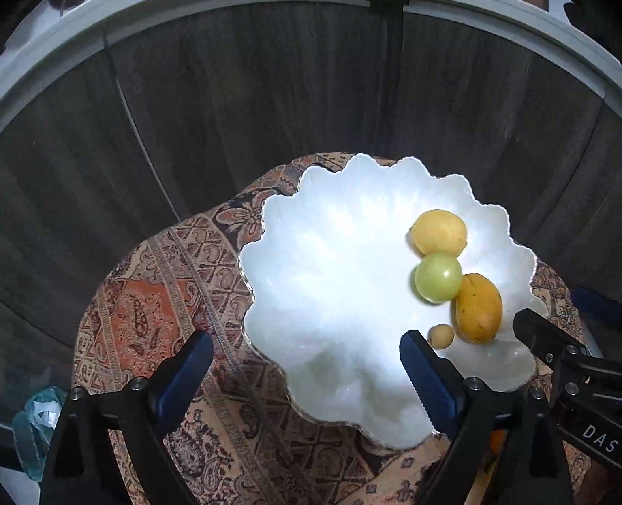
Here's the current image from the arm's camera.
Estimate the true distance between the spot at (209,309) and the spot at (385,104). Give it in inches. 19.2
Compute the depth of the spot at (415,394) in camera coordinates. Give it in inches. 6.5
What is the distance between the camera and the spot at (437,339)? Give it in inches. 7.5
Not the pixel distance, the real one: how far is the spot at (415,394) from the spot at (503,226)? Give it in inches. 7.8
Compared to the spot at (352,265), how much farther from the lens is the spot at (385,104)? Give it in inches. 7.1
Of the spot at (285,63) and the spot at (503,226), which sits deeper in the scene? spot at (285,63)
How far is the spot at (209,309) from where the picture was taken? Give it in inches. 9.2
